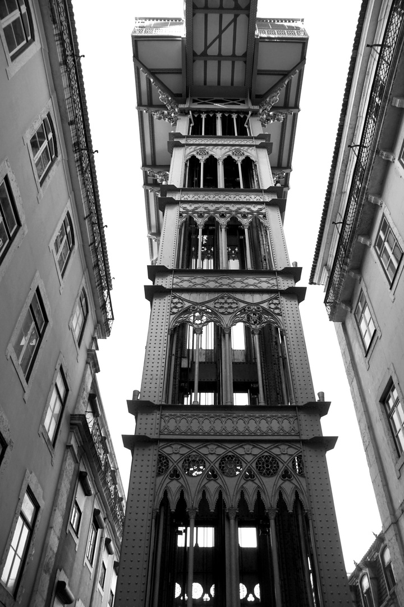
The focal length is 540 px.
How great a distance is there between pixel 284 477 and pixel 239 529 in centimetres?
298

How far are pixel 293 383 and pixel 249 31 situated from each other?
18.4 m

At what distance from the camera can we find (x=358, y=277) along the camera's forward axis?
16500 millimetres

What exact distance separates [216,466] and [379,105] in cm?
962

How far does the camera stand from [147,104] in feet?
86.1

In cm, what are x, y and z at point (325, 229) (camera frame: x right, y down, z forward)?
(466, -280, 2019)

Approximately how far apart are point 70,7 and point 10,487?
12.3 m

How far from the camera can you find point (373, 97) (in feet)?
45.1

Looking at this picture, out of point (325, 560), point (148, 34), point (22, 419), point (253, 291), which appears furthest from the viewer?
point (148, 34)

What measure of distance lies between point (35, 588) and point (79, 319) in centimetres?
774

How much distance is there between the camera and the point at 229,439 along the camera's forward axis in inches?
437

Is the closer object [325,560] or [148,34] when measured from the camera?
[325,560]

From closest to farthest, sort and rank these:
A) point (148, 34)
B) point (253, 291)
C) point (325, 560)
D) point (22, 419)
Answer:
1. point (325, 560)
2. point (22, 419)
3. point (253, 291)
4. point (148, 34)

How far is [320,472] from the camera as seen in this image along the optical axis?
34.5 ft

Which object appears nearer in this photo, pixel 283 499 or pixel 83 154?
pixel 283 499

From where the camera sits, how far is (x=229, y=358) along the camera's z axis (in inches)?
505

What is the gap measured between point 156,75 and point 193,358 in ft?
50.3

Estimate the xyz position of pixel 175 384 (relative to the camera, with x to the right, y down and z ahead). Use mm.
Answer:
(-717, 2166, 14430)

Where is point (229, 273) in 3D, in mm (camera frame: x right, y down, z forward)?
(774, -853, 15250)

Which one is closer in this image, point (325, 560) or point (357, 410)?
point (325, 560)

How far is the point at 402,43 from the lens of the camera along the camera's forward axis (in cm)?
1187

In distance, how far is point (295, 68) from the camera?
25.4 metres

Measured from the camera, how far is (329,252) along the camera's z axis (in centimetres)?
2019
